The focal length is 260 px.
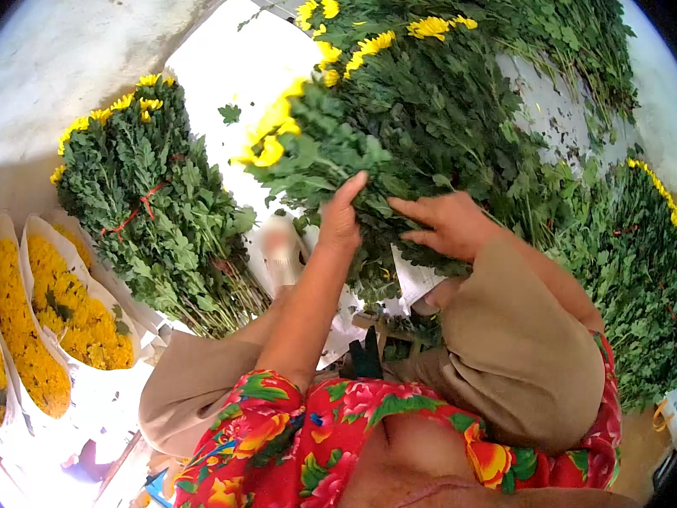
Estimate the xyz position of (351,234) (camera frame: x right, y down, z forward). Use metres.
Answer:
(0.019, -0.029, 0.375)

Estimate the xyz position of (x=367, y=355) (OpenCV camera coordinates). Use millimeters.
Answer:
(80, 272, 662)

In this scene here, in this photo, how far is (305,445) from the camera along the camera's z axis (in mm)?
190

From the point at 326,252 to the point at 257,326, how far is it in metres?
0.229

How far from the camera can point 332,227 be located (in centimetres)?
36.8

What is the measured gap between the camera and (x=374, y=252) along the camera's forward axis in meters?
0.597

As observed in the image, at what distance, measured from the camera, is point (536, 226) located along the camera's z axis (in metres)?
0.493

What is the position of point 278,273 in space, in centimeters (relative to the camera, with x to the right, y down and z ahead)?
(-13.7, 4.5, 58.4)

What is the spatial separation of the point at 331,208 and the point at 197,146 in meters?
0.455

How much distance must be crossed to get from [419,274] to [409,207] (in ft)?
0.624

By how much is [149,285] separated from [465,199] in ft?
2.439

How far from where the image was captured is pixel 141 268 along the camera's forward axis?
51.6cm

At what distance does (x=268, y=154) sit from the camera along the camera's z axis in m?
0.316

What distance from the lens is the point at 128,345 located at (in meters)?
0.557

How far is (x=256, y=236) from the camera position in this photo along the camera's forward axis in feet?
2.026

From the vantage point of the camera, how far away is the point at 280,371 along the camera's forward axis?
346 millimetres
